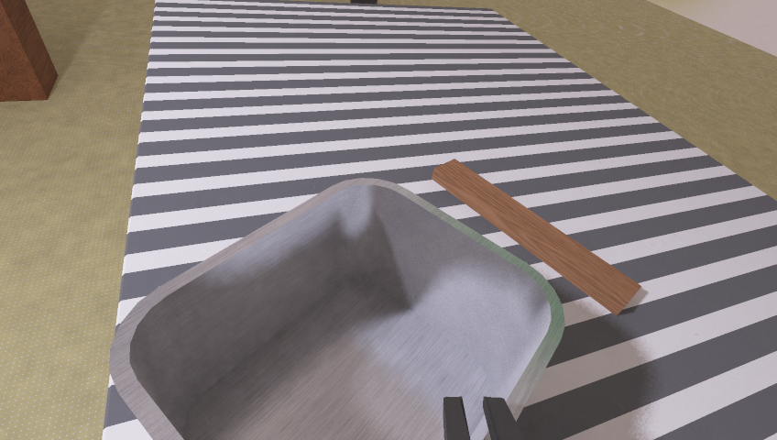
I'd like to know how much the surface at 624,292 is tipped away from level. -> approximately 0 degrees
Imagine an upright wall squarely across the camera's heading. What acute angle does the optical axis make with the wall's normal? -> approximately 43 degrees
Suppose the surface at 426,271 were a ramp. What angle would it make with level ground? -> approximately 90 degrees
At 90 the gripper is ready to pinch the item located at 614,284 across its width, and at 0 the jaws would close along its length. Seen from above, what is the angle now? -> approximately 47 degrees
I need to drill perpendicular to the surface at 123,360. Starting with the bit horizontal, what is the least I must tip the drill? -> approximately 90 degrees
